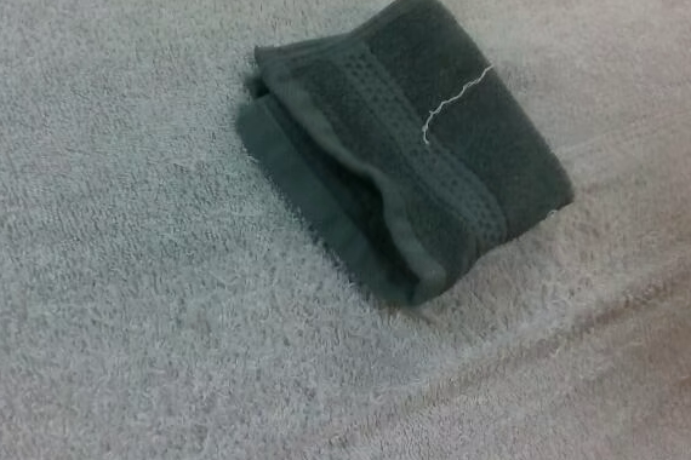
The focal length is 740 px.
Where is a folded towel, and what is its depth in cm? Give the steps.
Pixel: (412, 148)
Opposite edges: (319, 38), (477, 259)
Apparent size = √((477 - 319)² + (259 - 38)²) = 272 px
True size ≈ 12.9 cm
Depth = focal length × true size / apparent size = 740 × 12.9 / 272 = 35.1 cm
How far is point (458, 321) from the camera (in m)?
0.339
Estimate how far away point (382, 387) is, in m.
0.310
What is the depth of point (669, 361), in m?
0.389
